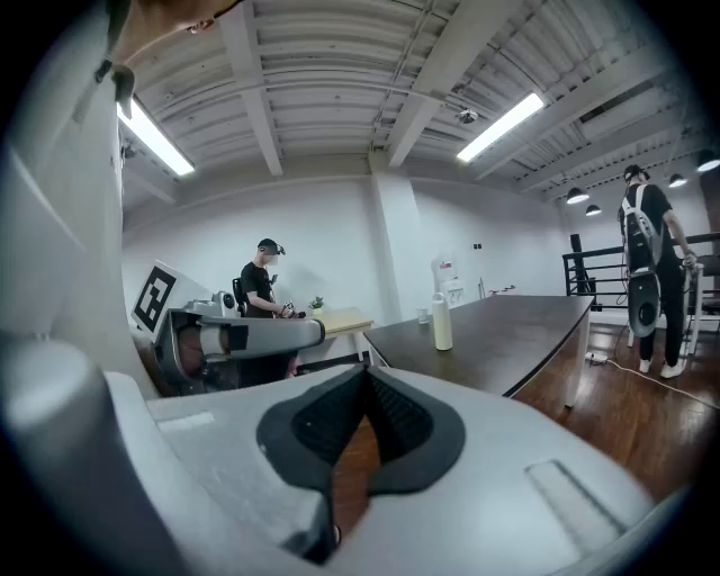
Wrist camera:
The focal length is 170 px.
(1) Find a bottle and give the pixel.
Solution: column 441, row 323
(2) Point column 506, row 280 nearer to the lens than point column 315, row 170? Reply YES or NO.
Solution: NO
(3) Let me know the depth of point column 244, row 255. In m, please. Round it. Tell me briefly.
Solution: 1.8m from the camera.
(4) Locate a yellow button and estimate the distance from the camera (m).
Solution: I can't tell, because I don't see any yellow button.
